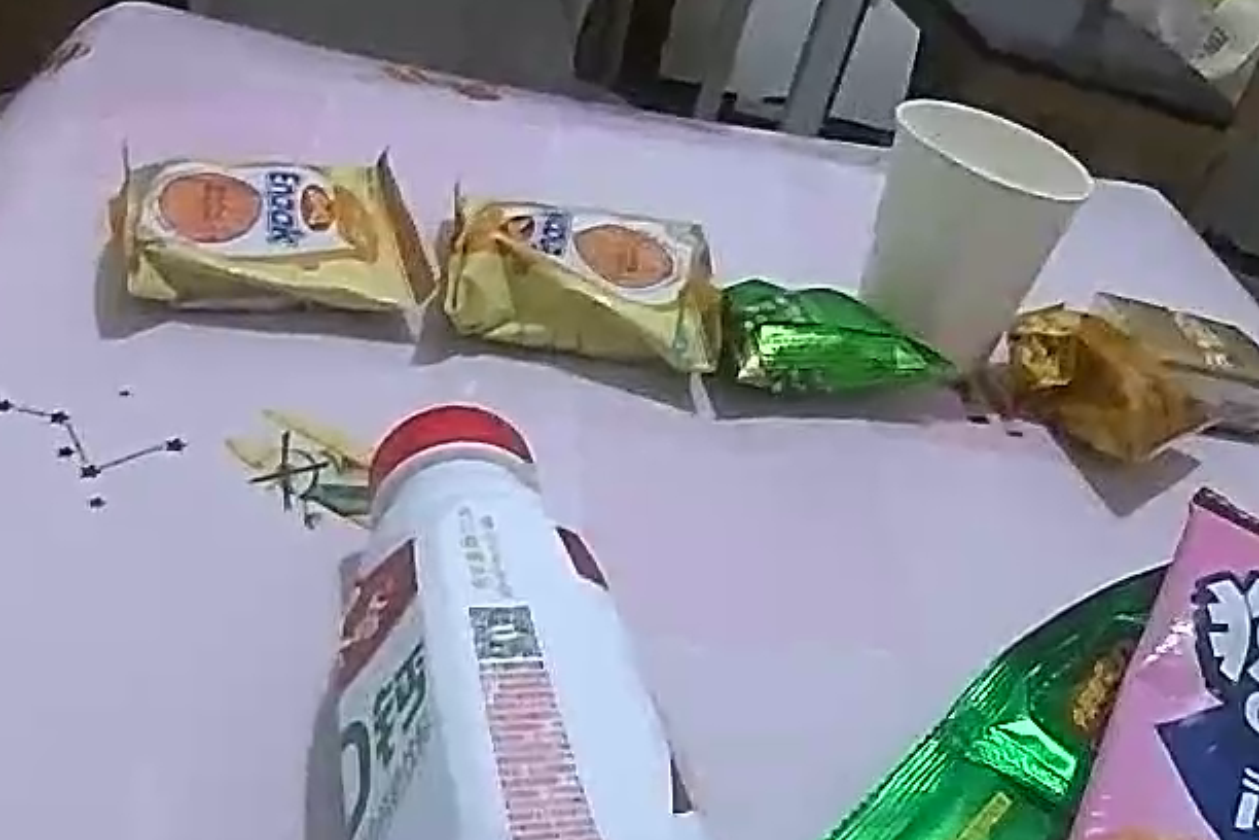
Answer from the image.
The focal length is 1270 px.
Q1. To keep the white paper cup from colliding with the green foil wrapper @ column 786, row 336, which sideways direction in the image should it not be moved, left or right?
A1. Left

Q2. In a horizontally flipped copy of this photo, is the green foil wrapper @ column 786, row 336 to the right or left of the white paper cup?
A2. Right

